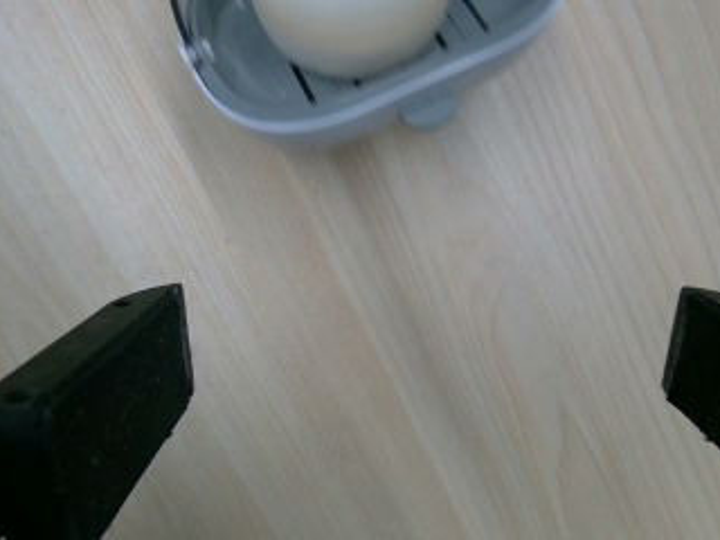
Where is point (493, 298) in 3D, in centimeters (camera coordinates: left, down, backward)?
(-6.3, 1.3, -22.8)

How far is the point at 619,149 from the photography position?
22.6 centimetres

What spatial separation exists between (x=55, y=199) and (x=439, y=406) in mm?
189

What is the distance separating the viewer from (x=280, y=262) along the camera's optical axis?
0.709 ft

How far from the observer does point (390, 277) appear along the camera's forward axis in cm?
22.2

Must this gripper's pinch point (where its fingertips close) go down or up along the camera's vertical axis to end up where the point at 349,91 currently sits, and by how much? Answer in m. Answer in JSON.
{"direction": "up", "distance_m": 0.068}

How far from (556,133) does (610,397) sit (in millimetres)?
134

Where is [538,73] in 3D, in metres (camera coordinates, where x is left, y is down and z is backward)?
(-0.081, -0.089, -0.217)

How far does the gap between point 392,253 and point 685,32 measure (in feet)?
0.57

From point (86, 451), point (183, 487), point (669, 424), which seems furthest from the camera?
point (669, 424)

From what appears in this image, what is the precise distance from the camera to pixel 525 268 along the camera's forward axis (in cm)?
22.8

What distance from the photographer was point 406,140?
21.5cm

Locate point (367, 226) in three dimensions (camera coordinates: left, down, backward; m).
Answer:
(-0.004, -0.020, -0.218)

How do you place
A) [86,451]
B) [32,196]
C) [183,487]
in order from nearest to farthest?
[86,451] → [32,196] → [183,487]

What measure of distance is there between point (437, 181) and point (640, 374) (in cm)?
14.4

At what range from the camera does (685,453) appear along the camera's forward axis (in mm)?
249

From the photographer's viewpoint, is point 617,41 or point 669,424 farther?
point 669,424

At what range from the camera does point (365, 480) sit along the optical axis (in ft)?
0.76

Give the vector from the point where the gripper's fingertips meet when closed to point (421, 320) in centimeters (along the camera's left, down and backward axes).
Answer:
(-1.4, 1.7, -11.4)

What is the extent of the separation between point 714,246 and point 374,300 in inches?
6.91

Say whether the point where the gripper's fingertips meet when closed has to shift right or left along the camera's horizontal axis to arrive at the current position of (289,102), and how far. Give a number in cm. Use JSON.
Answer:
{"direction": "left", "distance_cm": 3.9}

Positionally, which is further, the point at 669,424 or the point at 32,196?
the point at 669,424

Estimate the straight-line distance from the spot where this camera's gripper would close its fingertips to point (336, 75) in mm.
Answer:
90

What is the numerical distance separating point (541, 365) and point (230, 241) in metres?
0.16

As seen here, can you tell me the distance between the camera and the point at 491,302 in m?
0.23

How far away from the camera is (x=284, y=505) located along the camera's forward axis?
0.23 meters
